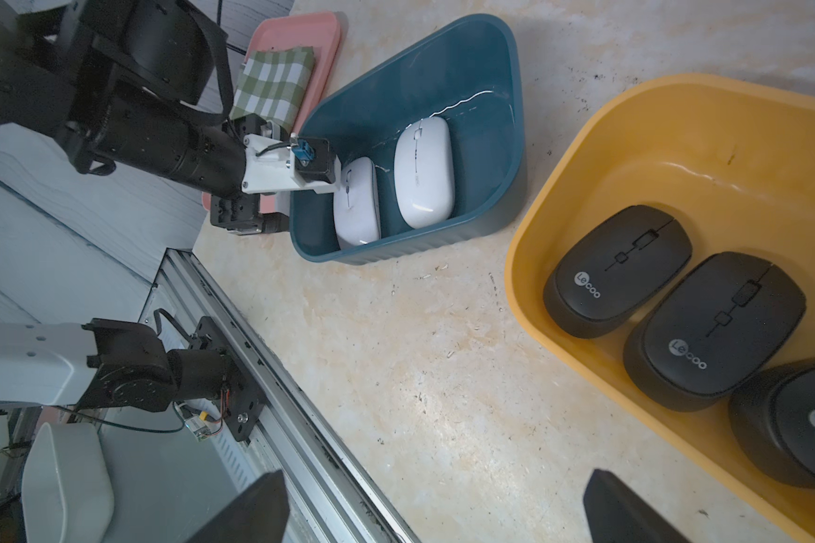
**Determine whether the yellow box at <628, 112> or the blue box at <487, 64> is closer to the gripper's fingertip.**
the yellow box

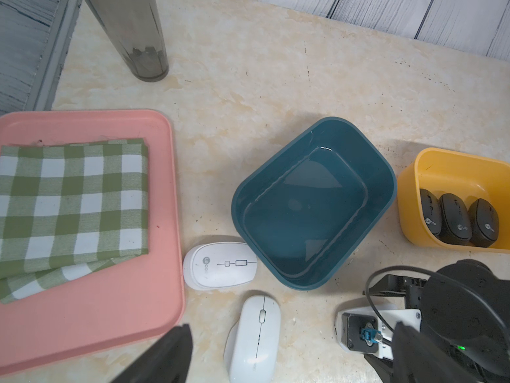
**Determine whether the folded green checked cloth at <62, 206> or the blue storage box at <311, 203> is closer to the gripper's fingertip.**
the blue storage box

